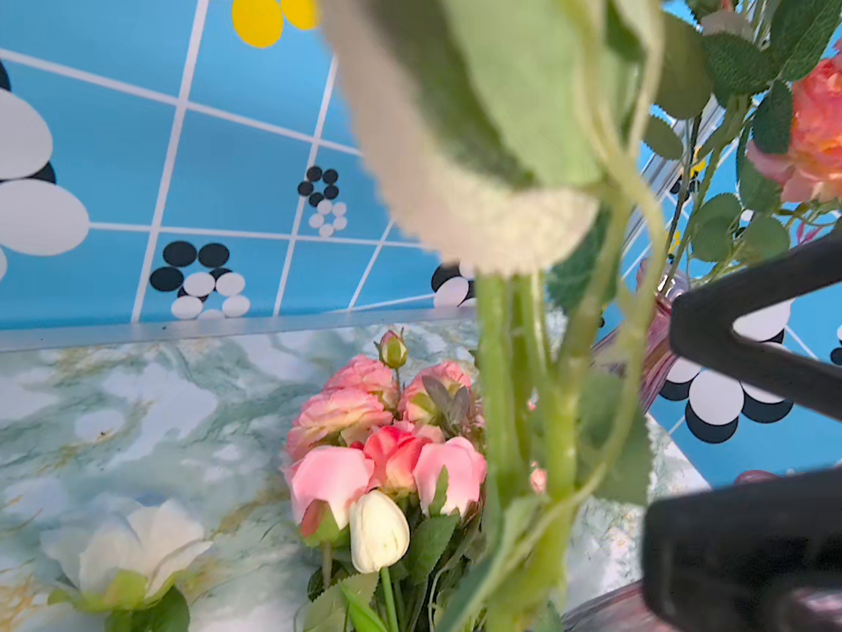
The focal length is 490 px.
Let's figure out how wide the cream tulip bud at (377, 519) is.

3.6 cm

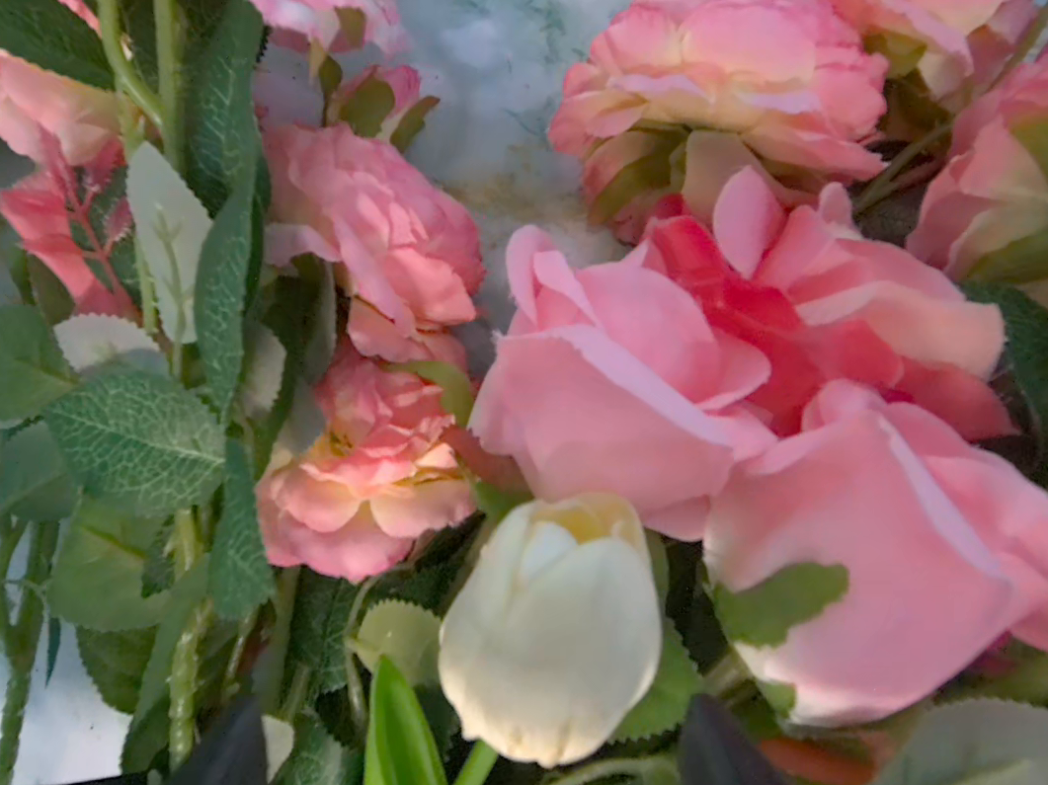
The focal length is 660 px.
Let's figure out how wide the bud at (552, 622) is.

3.8 cm

